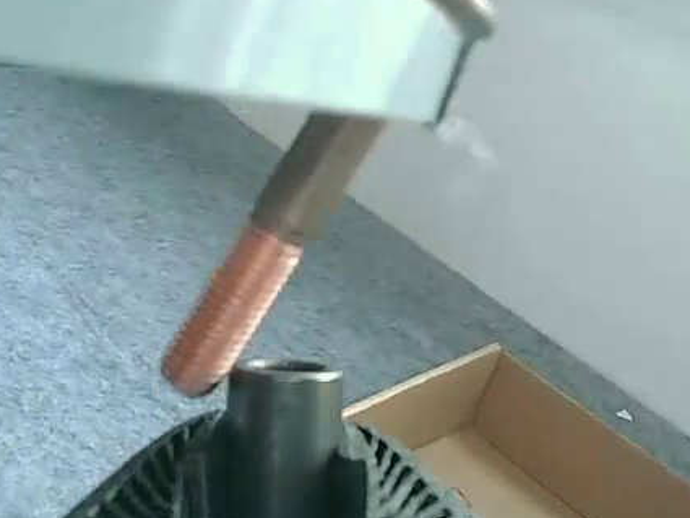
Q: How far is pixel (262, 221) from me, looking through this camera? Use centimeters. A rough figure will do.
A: 11
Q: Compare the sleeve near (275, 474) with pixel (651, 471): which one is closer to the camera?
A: sleeve near (275, 474)
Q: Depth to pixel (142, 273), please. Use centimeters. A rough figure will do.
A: 43
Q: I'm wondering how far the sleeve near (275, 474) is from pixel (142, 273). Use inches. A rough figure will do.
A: 13
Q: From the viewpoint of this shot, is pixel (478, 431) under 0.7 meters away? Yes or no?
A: Yes.
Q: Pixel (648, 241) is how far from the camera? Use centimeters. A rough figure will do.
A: 48
